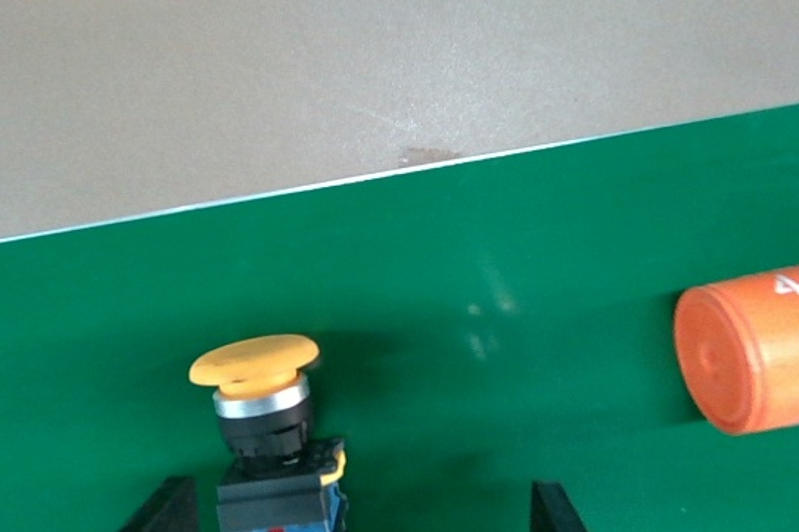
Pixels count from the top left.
The sideways correction needed to align the end effector with the button at 273,479 is 2.7 cm to the left.
From the viewpoint of this photo, the button at 273,479 is 16.1 cm away.
